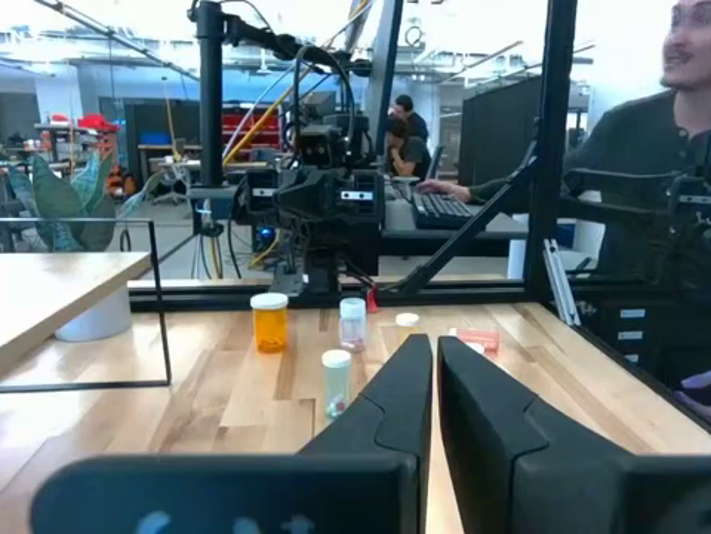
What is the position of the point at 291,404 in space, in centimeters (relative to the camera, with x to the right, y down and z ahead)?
(-5.2, 11.3, 40.0)

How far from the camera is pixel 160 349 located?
1.623 feet

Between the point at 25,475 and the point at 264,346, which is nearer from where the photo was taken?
the point at 25,475

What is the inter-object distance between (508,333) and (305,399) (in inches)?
9.38

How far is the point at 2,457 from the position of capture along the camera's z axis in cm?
35.1

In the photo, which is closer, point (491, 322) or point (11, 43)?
point (491, 322)

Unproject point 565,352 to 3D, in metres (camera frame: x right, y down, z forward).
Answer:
(0.212, 0.086, 0.467)

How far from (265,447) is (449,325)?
0.26 metres

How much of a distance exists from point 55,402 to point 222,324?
6.87 inches

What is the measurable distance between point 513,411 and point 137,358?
47.8 cm

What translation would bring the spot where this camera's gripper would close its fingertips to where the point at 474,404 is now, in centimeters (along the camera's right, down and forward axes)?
(0.0, 0.1, -3.7)

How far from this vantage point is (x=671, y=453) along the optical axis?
1.077 feet

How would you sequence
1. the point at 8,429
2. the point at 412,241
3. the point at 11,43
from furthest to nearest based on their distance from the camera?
the point at 11,43 → the point at 412,241 → the point at 8,429

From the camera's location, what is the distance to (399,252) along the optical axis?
749mm

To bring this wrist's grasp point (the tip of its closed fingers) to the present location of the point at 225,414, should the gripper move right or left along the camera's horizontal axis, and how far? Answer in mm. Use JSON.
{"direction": "left", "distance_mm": 121}

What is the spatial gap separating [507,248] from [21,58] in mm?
3822

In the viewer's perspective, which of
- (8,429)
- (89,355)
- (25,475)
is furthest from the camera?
(89,355)

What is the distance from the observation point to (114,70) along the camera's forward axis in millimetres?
3397

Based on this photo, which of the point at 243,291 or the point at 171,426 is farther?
the point at 243,291

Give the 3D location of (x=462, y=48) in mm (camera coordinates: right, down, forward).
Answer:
(691, -1400, 3029)

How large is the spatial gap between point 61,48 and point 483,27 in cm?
280.7

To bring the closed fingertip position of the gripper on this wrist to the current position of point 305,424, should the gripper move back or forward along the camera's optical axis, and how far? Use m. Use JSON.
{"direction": "forward", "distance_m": 0.266}

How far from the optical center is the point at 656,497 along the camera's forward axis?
33 millimetres

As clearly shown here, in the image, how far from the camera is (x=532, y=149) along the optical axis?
0.69m

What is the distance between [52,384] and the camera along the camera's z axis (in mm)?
431

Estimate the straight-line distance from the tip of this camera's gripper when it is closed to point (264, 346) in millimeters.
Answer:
406

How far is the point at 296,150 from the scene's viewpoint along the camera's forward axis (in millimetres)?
557
